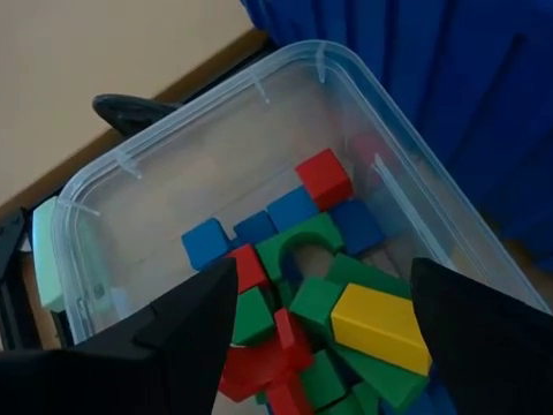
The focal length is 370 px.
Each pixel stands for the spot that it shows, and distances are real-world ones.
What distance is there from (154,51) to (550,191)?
0.422 meters

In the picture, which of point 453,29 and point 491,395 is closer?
point 491,395

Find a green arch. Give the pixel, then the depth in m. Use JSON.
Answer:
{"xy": [309, 236], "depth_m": 0.286}

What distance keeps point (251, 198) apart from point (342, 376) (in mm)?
169

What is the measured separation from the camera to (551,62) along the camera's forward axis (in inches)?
4.82

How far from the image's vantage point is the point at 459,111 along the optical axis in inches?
7.75

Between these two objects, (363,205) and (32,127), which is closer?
(363,205)

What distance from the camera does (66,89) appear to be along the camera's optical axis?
466mm

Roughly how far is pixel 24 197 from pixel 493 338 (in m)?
0.501

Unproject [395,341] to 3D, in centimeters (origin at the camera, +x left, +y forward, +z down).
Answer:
(-7.0, 21.3, 7.8)

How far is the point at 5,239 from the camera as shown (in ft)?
1.249

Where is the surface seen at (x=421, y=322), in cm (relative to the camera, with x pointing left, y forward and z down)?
(-3.9, 9.8, 3.1)

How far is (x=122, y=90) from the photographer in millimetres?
439

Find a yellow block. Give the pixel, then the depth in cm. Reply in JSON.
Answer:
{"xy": [378, 323], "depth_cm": 21.8}

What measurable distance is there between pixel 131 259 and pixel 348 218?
20.7 cm

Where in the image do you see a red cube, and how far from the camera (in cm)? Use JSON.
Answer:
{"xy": [324, 178], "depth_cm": 27.0}

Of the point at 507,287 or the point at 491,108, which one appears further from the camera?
the point at 491,108

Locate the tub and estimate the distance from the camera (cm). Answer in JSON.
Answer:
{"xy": [107, 185], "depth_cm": 21.5}

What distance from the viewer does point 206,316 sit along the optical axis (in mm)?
78

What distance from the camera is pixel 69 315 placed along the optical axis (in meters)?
0.186

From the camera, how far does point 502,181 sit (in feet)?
0.690
